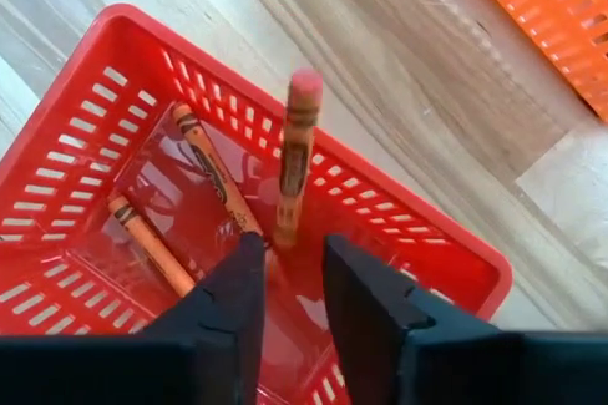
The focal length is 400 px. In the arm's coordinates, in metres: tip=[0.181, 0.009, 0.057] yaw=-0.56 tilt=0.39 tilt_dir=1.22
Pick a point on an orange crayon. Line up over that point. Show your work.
Orange crayon: pixel (121, 209)
Spot straight below the gripper: (299, 226)
Offset right in the image ~ -0.076 m
Offset up in the image ~ 0.007 m
Image right, in the arm's axes = (cos(yaw), sin(yaw)) = (cos(-0.56), sin(-0.56)) = (0.847, -0.531)
Image up, in the arm's axes = (-sin(yaw), cos(yaw)) = (0.531, 0.847)
Move = offset right * image right + offset up * image up = -0.076 * (0.847, -0.531) + 0.007 * (0.531, 0.847) = (-0.061, 0.046) m
New position = tip + move = (0.181, 0.009) + (-0.061, 0.046) = (0.120, 0.055) m
Distance to move = sqrt((-0.061)**2 + 0.046**2) = 0.076 m
Lined up already (within 0.02 m)? 0.076 >= 0.02, so no
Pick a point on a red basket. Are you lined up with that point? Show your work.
Red basket: pixel (41, 272)
Spot straight below the gripper: (299, 226)
Offset right in the image ~ -0.103 m
Offset up in the image ~ -0.017 m
Image right, in the arm's axes = (cos(yaw), sin(yaw)) = (cos(-0.56), sin(-0.56)) = (0.847, -0.531)
Image up, in the arm's axes = (-sin(yaw), cos(yaw)) = (0.531, 0.847)
Move = offset right * image right + offset up * image up = -0.103 * (0.847, -0.531) + (-0.017) * (0.531, 0.847) = (-0.096, 0.040) m
New position = tip + move = (0.181, 0.009) + (-0.096, 0.040) = (0.085, 0.049) m
Distance to move = sqrt((-0.096)**2 + 0.040**2) = 0.104 m
Lined up (within 0.02 m)? 0.104 >= 0.02, so no
